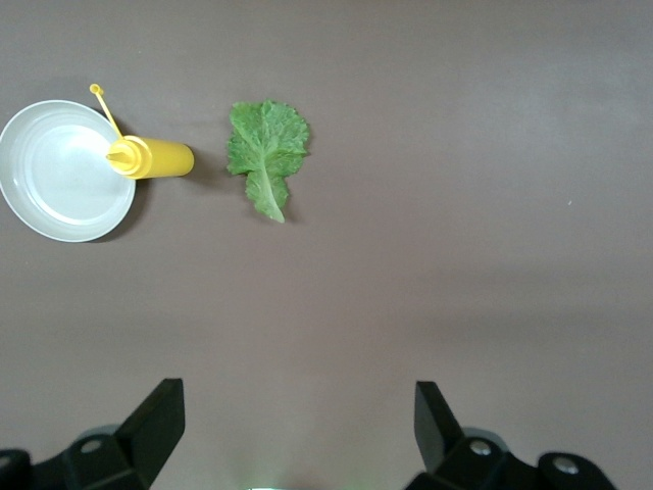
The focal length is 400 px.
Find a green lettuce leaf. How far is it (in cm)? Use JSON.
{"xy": [267, 148], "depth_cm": 54.7}
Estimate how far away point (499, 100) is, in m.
0.55
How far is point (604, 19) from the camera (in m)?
0.53
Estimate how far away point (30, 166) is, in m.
0.57
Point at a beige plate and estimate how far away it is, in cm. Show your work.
Position in the image: (62, 169)
Edge pixels: (67, 101), (67, 242)
Size in pixels = 242 - 101 = 141 px
Actual size: about 19.9 cm
Distance = focal length * actual size / size in pixels = 400 * 19.9 / 141 = 56.5 cm
